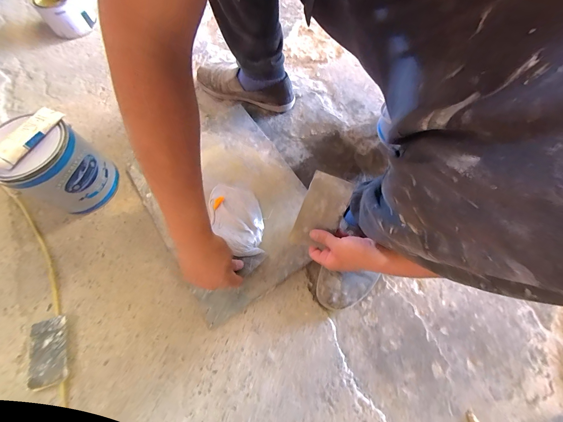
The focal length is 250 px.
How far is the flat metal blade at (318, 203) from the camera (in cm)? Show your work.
Endpoints: (335, 176), (308, 245)
Real size ≈ 13.4 cm
Apparent size = √((335 − 308)² + (245 − 176)²) = 74 px
Depth = focal length × real size ÷ apparent size = 250 × 13.4 ÷ 74 = 45.3 cm
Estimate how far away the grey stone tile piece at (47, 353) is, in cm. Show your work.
Endpoints: (47, 319), (47, 387)
Real size ≈ 12.6 cm
Apparent size = 387 − 319 = 68 px
Depth = focal length × real size ÷ apparent size = 250 × 12.6 ÷ 68 = 46.3 cm
